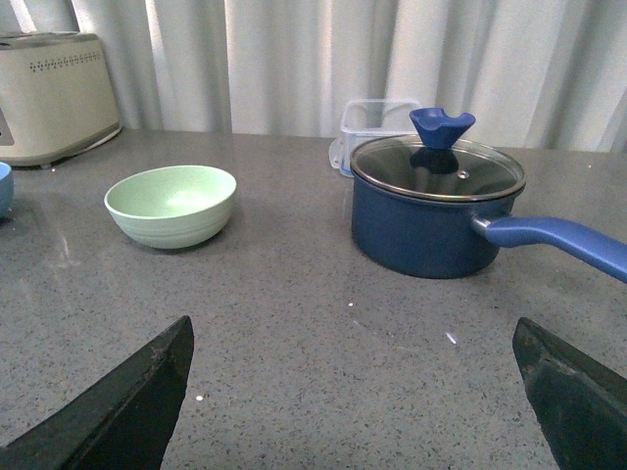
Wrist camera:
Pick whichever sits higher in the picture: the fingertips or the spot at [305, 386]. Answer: The fingertips.
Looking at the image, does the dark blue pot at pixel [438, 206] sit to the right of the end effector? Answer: Yes.
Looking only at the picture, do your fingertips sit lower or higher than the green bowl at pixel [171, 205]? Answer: Lower.
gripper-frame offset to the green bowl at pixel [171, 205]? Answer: Left 183 millimetres / down 132 millimetres / forward 357 millimetres.
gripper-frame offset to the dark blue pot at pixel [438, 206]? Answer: Right 97 millimetres / down 72 millimetres / forward 227 millimetres.
